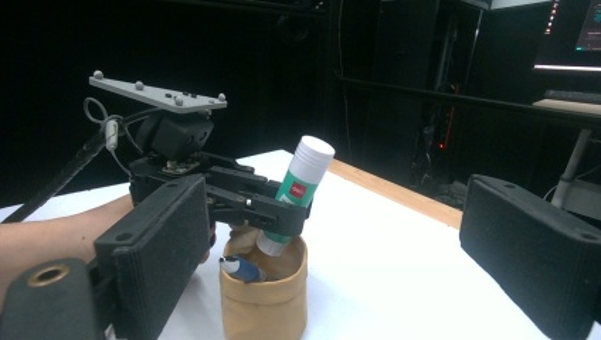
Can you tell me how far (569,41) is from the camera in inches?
48.42

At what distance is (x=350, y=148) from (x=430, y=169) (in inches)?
27.45

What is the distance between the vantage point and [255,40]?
134.4 centimetres

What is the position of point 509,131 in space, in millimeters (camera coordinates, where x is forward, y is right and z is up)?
(1645, 1123, 209)

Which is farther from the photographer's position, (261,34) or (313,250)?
(261,34)

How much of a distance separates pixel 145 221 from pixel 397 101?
159.9cm

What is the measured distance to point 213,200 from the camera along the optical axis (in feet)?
0.69

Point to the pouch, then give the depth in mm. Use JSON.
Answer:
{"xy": [262, 298], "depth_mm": 212}

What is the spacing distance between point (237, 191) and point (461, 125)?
6.866 ft

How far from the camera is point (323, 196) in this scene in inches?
20.04

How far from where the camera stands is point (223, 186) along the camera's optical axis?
26.3cm

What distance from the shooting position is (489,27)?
1769 millimetres

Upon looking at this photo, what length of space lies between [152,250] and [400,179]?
5.742 ft

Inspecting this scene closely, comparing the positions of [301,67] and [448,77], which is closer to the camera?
[301,67]

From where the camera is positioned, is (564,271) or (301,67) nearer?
(564,271)

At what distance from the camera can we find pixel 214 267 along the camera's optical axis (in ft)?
1.10

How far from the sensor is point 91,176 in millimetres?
1064

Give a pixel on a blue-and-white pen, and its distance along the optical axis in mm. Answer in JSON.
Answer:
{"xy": [244, 269], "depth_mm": 188}

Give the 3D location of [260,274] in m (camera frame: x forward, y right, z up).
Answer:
(0.207, -0.027, -0.070)
